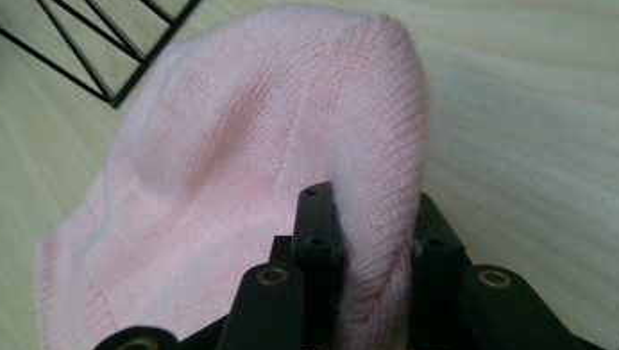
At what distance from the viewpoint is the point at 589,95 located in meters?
0.130

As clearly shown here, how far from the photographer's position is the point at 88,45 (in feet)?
0.943

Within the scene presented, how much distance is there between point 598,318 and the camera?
4.42 inches

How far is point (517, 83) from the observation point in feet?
0.465

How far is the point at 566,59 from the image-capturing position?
0.136 meters

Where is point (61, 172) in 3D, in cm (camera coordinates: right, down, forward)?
(-16.2, -0.2, 25.9)

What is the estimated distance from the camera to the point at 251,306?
62mm

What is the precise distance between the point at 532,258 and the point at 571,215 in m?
0.019

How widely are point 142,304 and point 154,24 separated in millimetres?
180

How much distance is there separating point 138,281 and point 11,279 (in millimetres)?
143

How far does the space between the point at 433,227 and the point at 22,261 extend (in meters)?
0.275

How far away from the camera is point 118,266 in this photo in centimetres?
17.8

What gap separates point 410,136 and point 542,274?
7.9cm

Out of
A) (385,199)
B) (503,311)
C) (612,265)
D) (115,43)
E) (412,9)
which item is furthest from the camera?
(115,43)

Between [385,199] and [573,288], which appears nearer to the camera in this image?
[385,199]

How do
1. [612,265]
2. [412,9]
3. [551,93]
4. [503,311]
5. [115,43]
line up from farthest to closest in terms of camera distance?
[115,43], [412,9], [551,93], [612,265], [503,311]

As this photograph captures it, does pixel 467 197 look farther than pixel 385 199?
Yes

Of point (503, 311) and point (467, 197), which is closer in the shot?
point (503, 311)

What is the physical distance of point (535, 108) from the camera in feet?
0.448

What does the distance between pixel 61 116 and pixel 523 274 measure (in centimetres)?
29.7

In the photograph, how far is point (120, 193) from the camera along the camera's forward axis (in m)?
0.184

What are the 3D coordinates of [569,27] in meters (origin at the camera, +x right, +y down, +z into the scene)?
(0.095, -0.054, 0.139)

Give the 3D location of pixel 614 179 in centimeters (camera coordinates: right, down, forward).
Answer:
(9.7, 0.1, 12.0)
